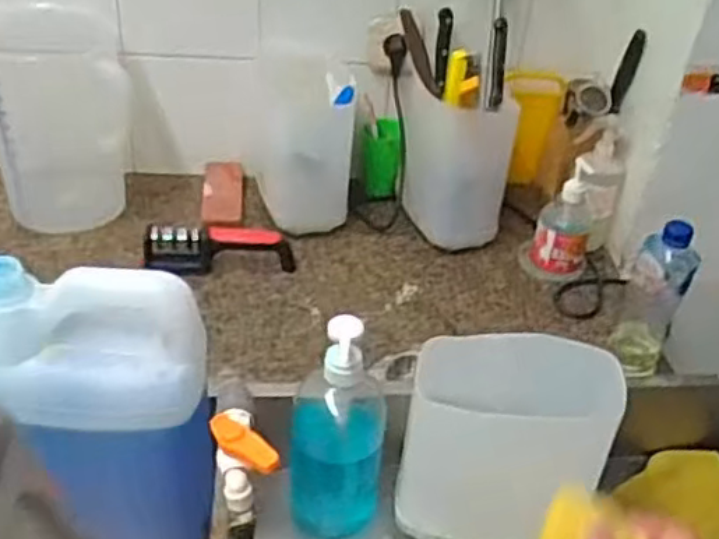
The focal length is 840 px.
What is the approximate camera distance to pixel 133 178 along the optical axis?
135.8 centimetres

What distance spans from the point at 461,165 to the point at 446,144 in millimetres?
36

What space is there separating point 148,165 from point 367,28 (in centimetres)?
40.3

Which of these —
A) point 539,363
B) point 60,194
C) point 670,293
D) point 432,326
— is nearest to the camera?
point 539,363

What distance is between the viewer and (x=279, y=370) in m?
1.00

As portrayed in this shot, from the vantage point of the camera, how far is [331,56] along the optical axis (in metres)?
1.27

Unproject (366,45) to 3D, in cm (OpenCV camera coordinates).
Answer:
(1.0, -33.0, 127.0)

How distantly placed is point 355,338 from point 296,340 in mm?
339

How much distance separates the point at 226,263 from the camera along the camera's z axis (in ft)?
3.84

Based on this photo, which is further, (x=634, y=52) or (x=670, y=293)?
(x=634, y=52)

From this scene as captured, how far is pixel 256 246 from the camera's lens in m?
1.15

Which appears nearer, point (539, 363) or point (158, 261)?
point (539, 363)

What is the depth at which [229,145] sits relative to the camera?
1342 millimetres

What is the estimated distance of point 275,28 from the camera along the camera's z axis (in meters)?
1.25

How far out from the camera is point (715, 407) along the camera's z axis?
1.06 m

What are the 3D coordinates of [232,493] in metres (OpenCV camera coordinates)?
(-0.095, 0.168, 0.618)

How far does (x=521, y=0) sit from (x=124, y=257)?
0.67 m

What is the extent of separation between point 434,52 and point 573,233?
1.090ft

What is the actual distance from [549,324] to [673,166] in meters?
0.28

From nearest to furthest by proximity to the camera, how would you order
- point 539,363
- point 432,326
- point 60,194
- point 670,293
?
1. point 539,363
2. point 670,293
3. point 432,326
4. point 60,194

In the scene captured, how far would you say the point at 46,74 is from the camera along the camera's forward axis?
111.8cm

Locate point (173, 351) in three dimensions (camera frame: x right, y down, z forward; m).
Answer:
(-0.149, 0.066, 0.669)

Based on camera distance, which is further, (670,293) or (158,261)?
(158,261)
